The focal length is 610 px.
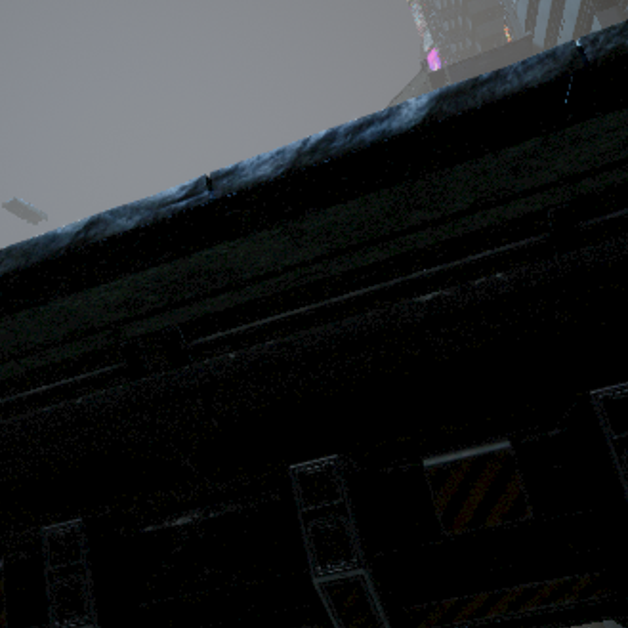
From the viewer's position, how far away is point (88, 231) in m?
2.25

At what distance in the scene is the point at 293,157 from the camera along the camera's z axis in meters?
2.15

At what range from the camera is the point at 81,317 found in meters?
2.98

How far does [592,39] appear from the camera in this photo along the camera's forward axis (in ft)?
6.70

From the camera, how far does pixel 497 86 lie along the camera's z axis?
207 cm

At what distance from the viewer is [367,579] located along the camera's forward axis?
2.58 metres

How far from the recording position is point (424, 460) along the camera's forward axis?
9.15 feet

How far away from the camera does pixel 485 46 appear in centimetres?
6328

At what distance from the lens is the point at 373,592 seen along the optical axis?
8.61 ft
